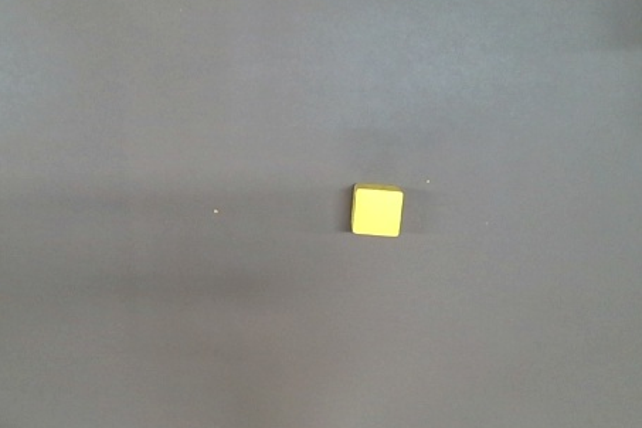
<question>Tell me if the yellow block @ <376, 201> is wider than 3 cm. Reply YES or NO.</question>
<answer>YES</answer>
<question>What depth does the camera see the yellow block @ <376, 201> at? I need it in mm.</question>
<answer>584 mm</answer>
